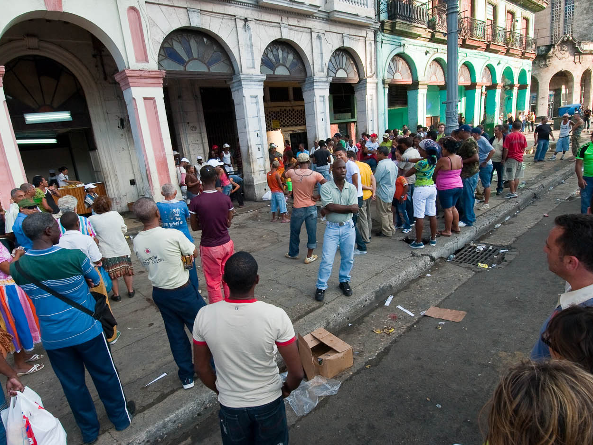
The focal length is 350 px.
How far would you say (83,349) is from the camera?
247cm

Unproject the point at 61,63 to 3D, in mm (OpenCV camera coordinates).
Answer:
(-6620, -4472, 9509)

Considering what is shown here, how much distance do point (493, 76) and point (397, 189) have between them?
2144cm

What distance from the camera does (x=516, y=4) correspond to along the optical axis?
24800 mm

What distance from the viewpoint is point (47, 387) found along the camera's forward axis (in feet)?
10.8

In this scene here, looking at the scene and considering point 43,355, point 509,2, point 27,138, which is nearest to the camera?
point 43,355

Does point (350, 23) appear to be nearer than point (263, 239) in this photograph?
No

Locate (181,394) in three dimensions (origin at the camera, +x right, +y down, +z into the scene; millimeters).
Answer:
(-1021, 1529, 3047)

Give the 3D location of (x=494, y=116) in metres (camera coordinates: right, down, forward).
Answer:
(13.28, -7.12, 23.94)

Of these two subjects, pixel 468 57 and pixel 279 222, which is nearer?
pixel 279 222

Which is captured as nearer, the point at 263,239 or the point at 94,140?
the point at 263,239

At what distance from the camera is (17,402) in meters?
1.95

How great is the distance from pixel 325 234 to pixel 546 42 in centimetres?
4979

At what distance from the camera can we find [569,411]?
0.89m

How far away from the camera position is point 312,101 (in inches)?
507

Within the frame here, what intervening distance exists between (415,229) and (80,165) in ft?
37.5

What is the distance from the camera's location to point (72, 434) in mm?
2689

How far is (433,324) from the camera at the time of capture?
163 inches

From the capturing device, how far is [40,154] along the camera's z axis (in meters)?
11.6

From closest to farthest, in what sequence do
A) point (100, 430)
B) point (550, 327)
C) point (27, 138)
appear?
point (550, 327) < point (100, 430) < point (27, 138)

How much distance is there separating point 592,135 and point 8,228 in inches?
354

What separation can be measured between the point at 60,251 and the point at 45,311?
1.39ft

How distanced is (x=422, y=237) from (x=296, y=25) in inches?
354
